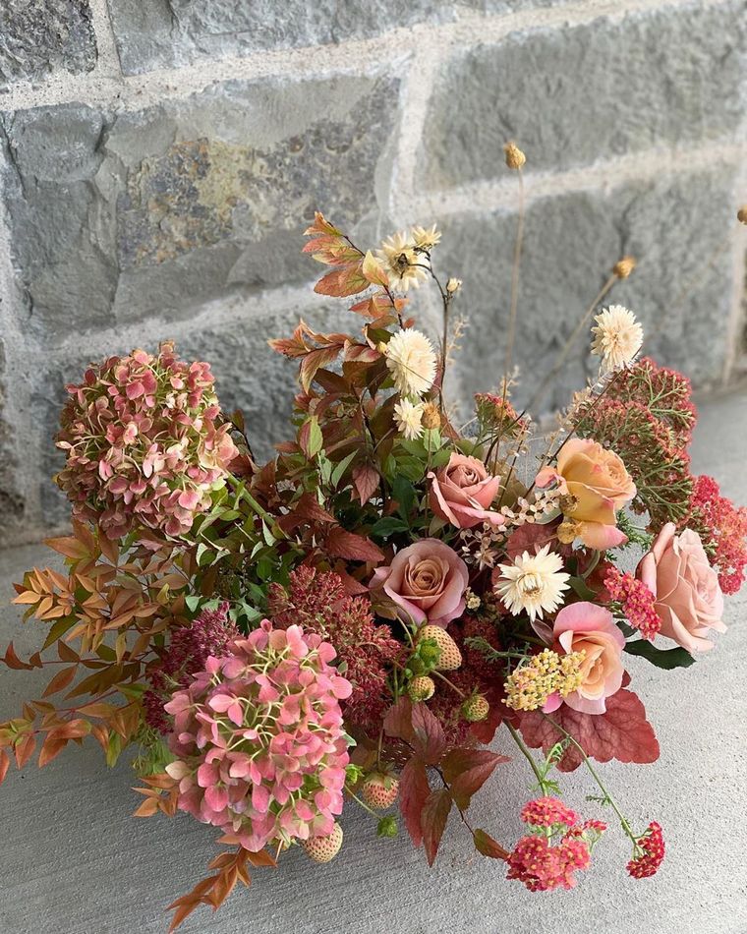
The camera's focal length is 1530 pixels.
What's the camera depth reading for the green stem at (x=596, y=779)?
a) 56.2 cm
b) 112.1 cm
b) 112.1 cm
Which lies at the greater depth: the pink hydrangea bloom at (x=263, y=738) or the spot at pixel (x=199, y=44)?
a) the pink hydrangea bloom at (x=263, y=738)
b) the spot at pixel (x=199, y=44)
b) the spot at pixel (x=199, y=44)
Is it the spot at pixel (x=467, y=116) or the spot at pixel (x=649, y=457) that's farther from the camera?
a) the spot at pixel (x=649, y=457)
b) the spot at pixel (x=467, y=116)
b) the spot at pixel (x=467, y=116)
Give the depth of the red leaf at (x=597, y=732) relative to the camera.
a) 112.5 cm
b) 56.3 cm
a) 112.5 cm
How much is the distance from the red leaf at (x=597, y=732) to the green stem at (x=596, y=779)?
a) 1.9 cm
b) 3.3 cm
b) 3.3 cm
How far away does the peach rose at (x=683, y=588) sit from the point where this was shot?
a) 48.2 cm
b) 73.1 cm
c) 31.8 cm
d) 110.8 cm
d) 110.8 cm
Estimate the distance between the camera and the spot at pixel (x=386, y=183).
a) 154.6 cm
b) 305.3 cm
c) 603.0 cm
a) 154.6 cm
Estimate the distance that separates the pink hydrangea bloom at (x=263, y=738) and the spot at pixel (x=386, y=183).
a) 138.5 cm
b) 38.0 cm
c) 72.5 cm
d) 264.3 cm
c) 72.5 cm
